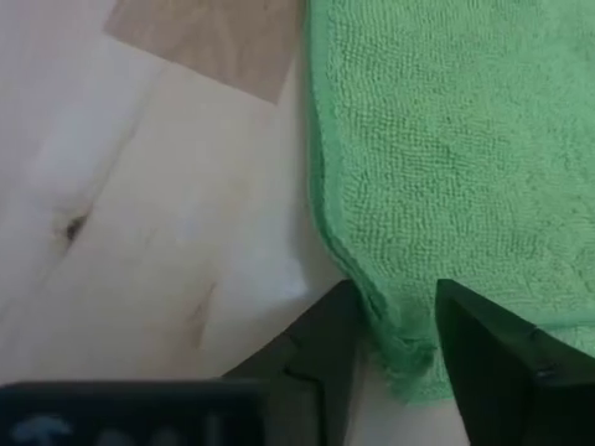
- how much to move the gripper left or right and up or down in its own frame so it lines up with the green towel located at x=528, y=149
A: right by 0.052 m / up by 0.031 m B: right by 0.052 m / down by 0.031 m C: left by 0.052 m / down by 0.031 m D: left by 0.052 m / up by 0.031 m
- A
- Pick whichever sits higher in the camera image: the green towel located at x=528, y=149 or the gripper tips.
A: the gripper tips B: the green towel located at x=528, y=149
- B
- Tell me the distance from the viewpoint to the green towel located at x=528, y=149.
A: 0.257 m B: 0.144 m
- B
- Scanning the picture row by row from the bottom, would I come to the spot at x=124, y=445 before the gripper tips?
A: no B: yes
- B
